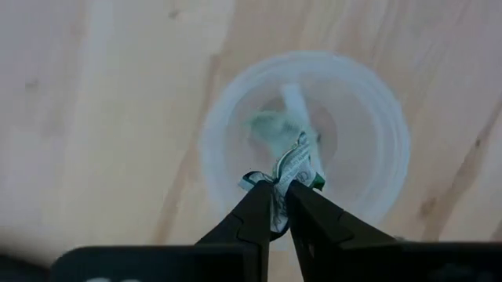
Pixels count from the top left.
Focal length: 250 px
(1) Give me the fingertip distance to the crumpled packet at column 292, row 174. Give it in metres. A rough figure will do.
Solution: Roughly 0.01 metres.
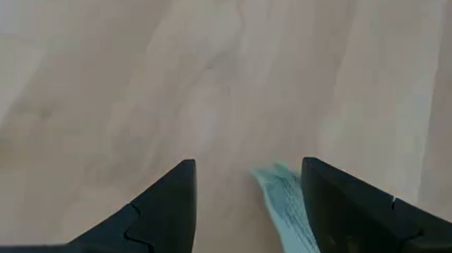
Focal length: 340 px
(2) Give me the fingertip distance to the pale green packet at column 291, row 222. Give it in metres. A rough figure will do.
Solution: Roughly 0.05 metres.
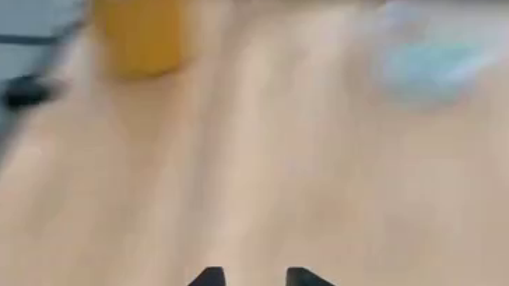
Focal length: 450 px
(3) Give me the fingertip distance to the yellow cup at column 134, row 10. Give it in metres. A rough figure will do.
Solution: Roughly 0.33 metres.
